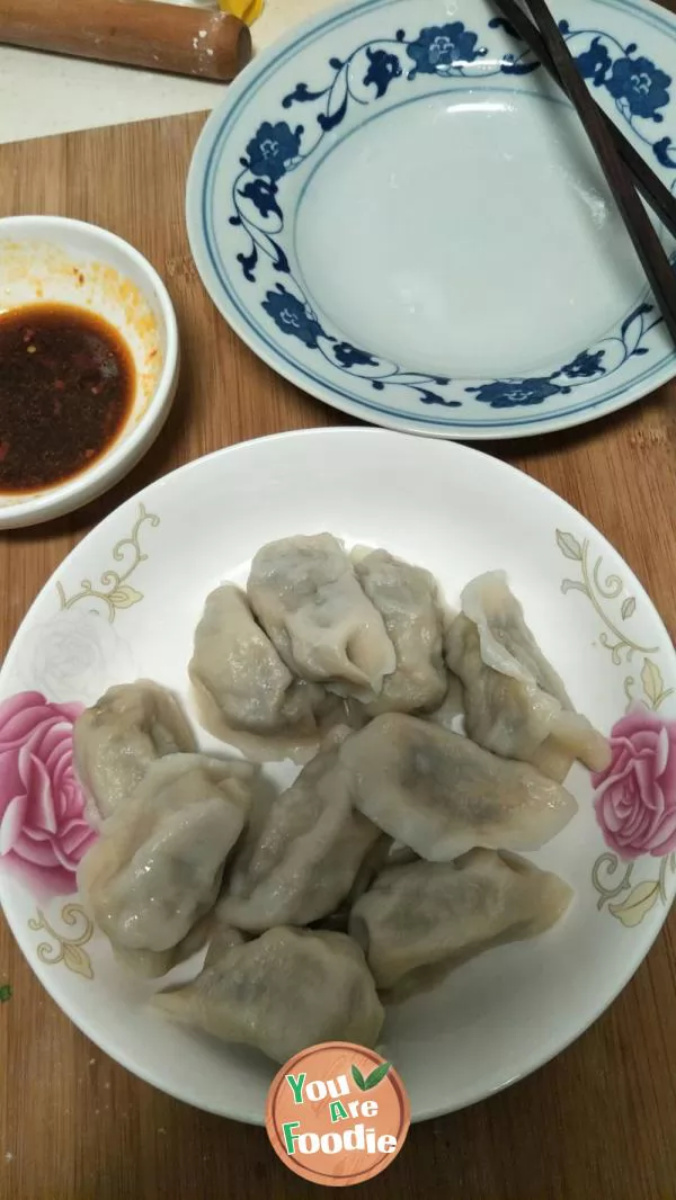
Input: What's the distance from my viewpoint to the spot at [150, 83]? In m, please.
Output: Its depth is about 0.506 m.
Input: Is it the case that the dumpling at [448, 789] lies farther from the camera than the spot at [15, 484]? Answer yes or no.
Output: No.
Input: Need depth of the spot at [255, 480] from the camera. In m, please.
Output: That's 0.388 m.
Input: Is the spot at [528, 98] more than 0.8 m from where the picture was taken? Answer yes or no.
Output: No.
